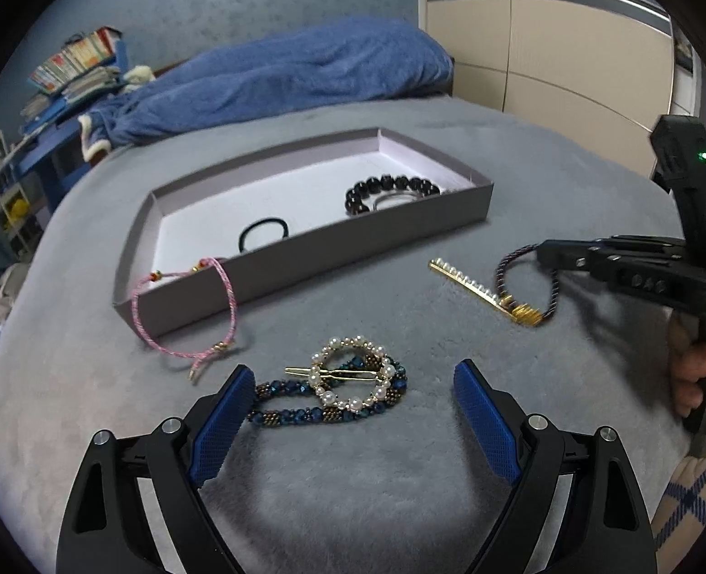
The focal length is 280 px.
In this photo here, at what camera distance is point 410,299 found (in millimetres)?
164

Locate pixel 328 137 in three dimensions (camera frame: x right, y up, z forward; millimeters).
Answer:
(-30, 180, 302)

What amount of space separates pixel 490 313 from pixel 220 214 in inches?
9.75

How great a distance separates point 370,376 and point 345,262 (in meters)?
0.081

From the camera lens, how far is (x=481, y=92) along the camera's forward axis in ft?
4.021

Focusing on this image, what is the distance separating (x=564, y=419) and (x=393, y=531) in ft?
0.322

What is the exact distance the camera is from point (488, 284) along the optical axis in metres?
0.170

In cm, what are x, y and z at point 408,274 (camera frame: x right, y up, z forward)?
(3.6, 0.8, 17.9)

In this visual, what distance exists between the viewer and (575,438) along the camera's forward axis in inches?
2.37

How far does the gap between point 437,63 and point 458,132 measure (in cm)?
59.2

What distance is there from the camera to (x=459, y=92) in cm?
138.3

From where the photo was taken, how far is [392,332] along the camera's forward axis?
0.147m

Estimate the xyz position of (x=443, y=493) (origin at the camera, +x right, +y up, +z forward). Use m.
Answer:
(0.037, -0.084, 0.086)

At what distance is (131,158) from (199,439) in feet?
2.824

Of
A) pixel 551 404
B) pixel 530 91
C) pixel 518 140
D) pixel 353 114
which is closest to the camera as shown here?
pixel 551 404

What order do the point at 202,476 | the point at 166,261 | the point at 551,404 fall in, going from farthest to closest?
the point at 166,261, the point at 551,404, the point at 202,476

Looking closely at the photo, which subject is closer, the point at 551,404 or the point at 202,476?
the point at 202,476

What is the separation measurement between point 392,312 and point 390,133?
0.257m

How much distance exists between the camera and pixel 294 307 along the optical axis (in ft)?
0.534

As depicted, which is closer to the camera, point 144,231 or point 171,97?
point 144,231

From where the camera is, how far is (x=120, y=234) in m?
0.252

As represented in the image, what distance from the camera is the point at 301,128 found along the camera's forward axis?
49.8 centimetres
